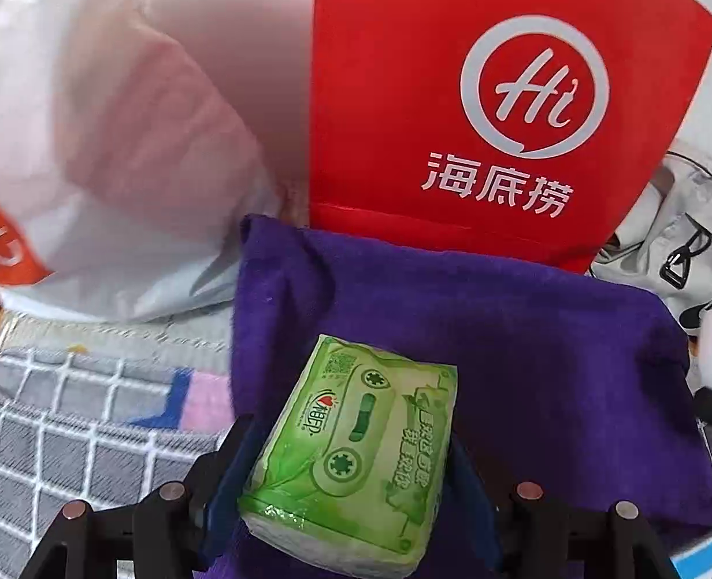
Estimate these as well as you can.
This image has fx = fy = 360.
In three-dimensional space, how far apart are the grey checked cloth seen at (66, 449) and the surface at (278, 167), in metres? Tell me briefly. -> From the grey checked cloth seen at (66, 449) to the surface at (278, 167) it is 0.228 metres.
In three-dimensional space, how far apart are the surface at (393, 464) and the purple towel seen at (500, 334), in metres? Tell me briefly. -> From the surface at (393, 464) to the purple towel seen at (500, 334) it is 0.173 metres.
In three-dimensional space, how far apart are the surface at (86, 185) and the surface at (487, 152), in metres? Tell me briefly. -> From the surface at (86, 185) to the surface at (487, 152) it is 0.190 metres.
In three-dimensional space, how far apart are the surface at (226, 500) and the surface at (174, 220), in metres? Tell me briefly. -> From the surface at (226, 500) to the surface at (174, 220) it is 0.129 metres.
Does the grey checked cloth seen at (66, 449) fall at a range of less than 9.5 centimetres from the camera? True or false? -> False.
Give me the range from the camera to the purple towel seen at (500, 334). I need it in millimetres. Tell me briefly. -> From the viewpoint of this photo, the purple towel seen at (500, 334) is 232 millimetres away.
